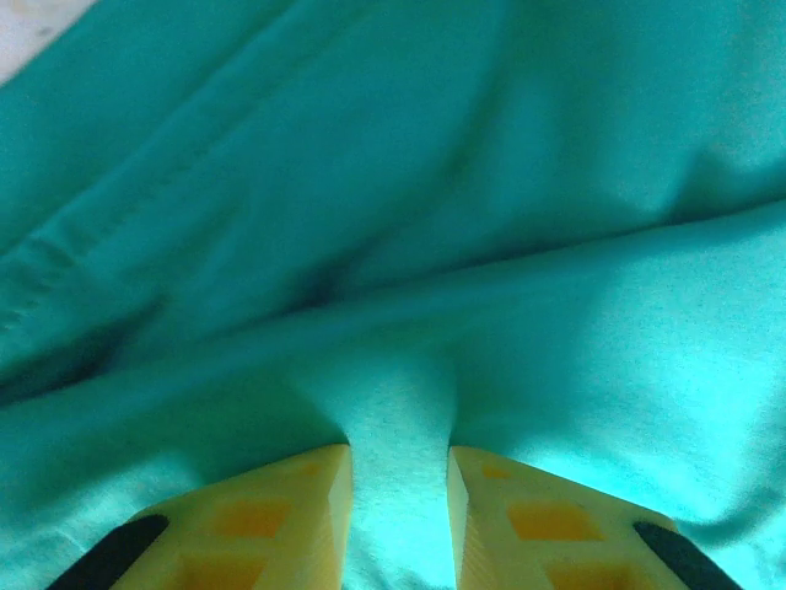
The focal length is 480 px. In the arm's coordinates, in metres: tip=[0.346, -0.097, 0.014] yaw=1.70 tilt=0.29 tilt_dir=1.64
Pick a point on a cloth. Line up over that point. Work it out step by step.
Cloth: pixel (402, 230)
Where the gripper would land: (399, 469)
Offset right in the image ≈ 0.001 m
Offset up in the image ≈ 0.048 m
Image right, in the arm's axes = (cos(yaw), sin(yaw)) = (cos(1.70), sin(1.70)) = (-0.129, 0.992)
Image up, in the arm's axes = (-sin(yaw), cos(yaw)) = (-0.992, -0.129)
Move = offset right * image right + offset up * image up = 0.001 * (-0.129, 0.992) + 0.048 * (-0.992, -0.129) = (-0.048, -0.005) m
Goal = tip + move = (0.346, -0.097) + (-0.048, -0.005) = (0.298, -0.102) m
Distance to move = sqrt((-0.048)^2 + (-0.005)^2) = 0.048 m
Already lined up (within 0.02 m)? 0.048 >= 0.02, so no
